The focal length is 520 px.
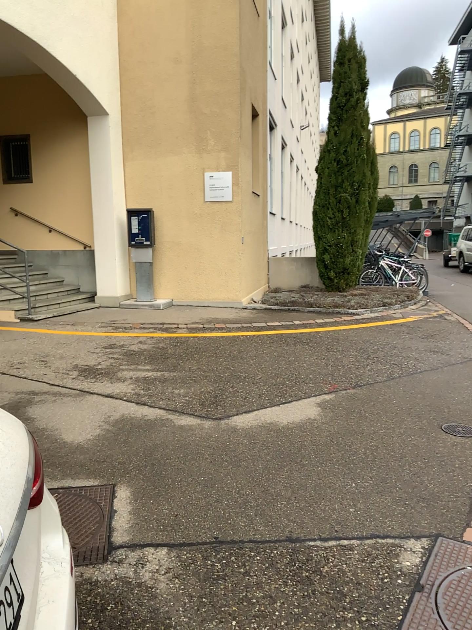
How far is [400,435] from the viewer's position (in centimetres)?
387

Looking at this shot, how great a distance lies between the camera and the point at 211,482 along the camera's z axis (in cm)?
315

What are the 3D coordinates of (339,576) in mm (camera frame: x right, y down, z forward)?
(463, 1188, 2324)

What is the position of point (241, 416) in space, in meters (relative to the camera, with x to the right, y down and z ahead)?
(0.05, 0.89, 4.34)

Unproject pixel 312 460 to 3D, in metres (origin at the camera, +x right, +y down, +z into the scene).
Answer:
(0.51, 1.00, 3.45)

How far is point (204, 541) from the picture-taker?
2566 mm

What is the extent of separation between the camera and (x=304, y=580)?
7.52 ft

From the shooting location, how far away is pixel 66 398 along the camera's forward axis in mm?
4715

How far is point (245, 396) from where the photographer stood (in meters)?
4.91

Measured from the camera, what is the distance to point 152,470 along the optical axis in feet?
10.8

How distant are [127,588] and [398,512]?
1485 millimetres

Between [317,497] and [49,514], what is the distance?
1697 millimetres

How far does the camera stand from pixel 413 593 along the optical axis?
7.32 ft

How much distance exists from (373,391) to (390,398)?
251mm

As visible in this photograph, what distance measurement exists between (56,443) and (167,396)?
137 cm

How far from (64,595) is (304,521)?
1473mm

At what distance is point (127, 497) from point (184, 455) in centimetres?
62

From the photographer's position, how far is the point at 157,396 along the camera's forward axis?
482 centimetres
